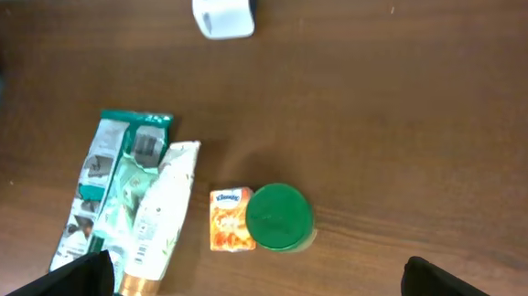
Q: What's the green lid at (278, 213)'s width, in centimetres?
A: 6.6 cm
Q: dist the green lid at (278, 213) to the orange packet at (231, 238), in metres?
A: 0.094 m
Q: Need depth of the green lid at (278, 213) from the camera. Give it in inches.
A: 11.6 in
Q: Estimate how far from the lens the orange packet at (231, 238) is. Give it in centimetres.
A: 36.2 cm
